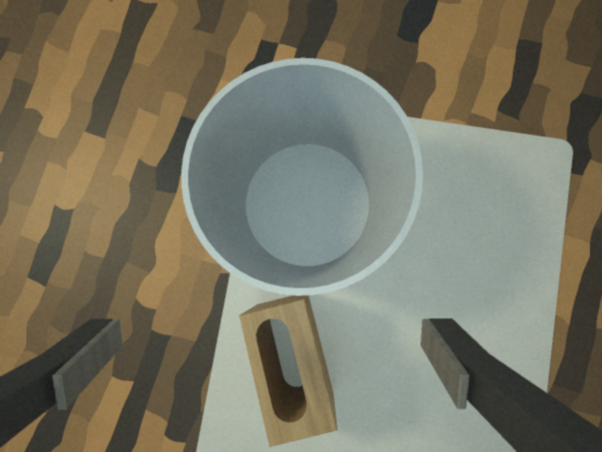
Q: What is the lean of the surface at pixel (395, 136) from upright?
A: 5°
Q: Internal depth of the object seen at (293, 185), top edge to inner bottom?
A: 8 centimetres
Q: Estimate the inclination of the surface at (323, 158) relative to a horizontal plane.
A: 0°
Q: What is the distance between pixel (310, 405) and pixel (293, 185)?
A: 13 centimetres
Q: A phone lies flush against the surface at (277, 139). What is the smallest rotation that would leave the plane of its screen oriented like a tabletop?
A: 83°
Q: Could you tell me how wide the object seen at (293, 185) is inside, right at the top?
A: 10 centimetres
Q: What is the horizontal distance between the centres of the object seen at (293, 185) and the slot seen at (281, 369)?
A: 9 centimetres
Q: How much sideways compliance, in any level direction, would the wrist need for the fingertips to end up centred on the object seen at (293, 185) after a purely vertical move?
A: 6 centimetres
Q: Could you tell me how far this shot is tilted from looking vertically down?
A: 7°
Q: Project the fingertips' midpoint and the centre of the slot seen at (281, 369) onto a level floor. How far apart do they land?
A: 3 centimetres
